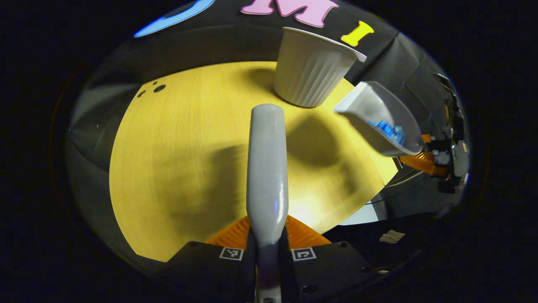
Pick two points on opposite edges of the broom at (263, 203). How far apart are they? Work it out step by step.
True size ~ 3.5 cm
Opposite edges: (246, 203), (288, 203)
Size in the image = 288 - 246 = 42 px
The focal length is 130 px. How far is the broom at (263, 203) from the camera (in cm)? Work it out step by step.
Distance = focal length * true size / size in the image = 130 * 3.5 / 42 = 10.8 cm
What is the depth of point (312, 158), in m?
0.30
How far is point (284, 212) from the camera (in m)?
0.10
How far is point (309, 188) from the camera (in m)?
0.27
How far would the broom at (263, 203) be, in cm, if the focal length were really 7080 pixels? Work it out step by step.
Distance = focal length * true size / size in the image = 7080 * 3.5 / 42 = 590.0 cm
